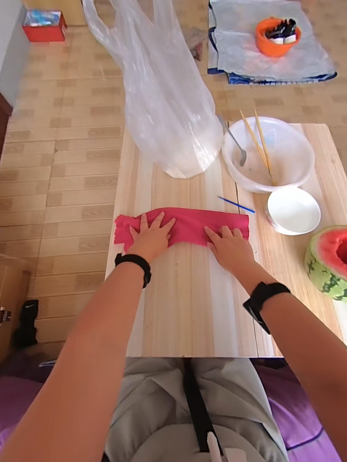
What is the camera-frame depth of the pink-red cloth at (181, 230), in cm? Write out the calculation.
Edges: (114, 232), (249, 223)
Real span across the view: about 35.8 cm
Apparent span = sqrt((249 - 114)^2 + (232 - 223)^2) = 135 px
Focal length: about 200 px
Distance = focal length * real span / apparent span = 200 * 35.8 / 135 = 53.0 cm
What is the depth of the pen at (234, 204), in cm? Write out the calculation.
Edges: (217, 197), (255, 212)
Real span across the view: about 11.4 cm
Apparent span = sqrt((255 - 217)^2 + (212 - 197)^2) = 41 px
Distance = focal length * real span / apparent span = 200 * 11.4 / 41 = 55.6 cm
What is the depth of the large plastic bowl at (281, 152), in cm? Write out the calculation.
Edges: (222, 155), (314, 155)
Real span across the view: about 26.5 cm
Apparent span = 314 - 222 = 92 px
Distance = focal length * real span / apparent span = 200 * 26.5 / 92 = 57.6 cm
